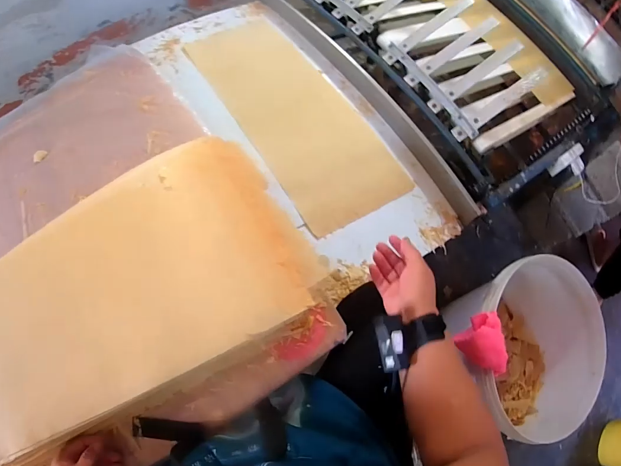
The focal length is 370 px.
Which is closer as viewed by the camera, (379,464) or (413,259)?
(379,464)

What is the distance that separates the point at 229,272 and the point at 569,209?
46.58 inches

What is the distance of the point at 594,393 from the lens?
0.684 metres

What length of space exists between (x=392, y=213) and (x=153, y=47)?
792 mm

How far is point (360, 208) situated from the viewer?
0.764 metres

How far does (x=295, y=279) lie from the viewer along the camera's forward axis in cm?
44.3

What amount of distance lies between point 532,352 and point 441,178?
0.663m

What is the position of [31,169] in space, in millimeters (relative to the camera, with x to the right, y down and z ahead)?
(-526, -143, 544)

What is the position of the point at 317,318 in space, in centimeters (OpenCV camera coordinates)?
(1.2, 12.9, 53.9)

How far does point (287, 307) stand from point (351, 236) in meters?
0.343

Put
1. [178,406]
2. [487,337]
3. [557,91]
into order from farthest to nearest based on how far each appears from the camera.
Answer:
[557,91]
[487,337]
[178,406]

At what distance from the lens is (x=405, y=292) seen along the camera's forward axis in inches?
18.84

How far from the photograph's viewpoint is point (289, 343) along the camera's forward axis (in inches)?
20.07

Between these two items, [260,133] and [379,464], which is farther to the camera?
[260,133]

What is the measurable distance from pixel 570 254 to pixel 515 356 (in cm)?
59.6

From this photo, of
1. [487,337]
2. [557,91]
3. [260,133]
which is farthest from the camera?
[557,91]

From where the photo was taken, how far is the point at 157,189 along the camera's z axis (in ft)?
1.478

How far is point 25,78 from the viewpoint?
3.368 ft

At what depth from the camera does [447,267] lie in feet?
3.783

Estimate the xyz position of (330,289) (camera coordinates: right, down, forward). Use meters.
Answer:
(0.038, 0.107, 0.686)

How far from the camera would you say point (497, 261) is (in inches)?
48.83

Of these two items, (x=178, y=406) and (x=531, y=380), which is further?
(x=531, y=380)

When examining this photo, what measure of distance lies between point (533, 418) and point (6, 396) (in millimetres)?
1184
